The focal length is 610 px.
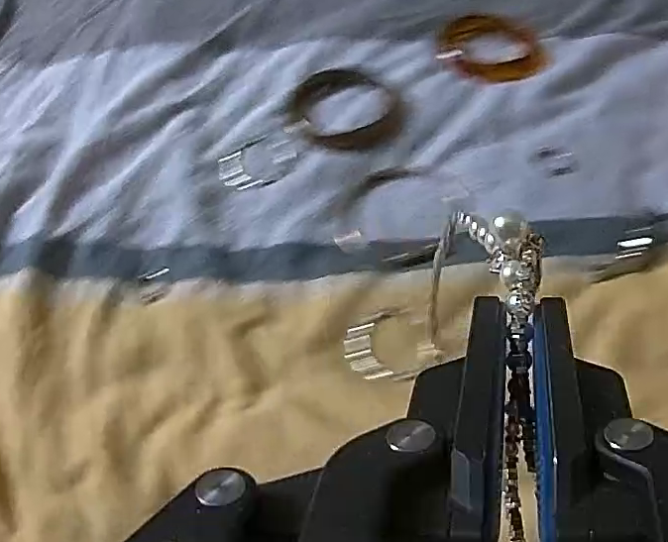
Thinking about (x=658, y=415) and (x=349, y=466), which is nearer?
(x=349, y=466)

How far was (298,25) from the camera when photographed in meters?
0.464

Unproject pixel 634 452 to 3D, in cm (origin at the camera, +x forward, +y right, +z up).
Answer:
(7.4, 3.9, -2.6)

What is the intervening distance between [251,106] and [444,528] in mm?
375

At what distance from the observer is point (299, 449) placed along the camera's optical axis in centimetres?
27.6

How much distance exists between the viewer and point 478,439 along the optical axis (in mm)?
83

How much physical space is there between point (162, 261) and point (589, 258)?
0.243m

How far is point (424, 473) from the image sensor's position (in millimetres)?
82

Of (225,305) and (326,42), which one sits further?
(326,42)

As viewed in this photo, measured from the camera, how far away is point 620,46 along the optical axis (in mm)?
425

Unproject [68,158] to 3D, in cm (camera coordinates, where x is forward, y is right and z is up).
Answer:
(38.7, -18.5, 6.6)

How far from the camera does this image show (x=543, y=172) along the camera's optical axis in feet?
1.174

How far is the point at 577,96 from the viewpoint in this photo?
39.5 centimetres

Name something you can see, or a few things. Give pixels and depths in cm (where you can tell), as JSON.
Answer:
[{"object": "pearl necklace", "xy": [509, 235]}, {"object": "striped bedspread", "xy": [206, 375], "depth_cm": 30.6}]

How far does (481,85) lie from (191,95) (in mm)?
209

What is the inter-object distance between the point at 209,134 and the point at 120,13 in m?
0.196

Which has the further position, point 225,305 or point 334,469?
point 225,305

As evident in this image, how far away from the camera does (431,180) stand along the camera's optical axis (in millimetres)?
364
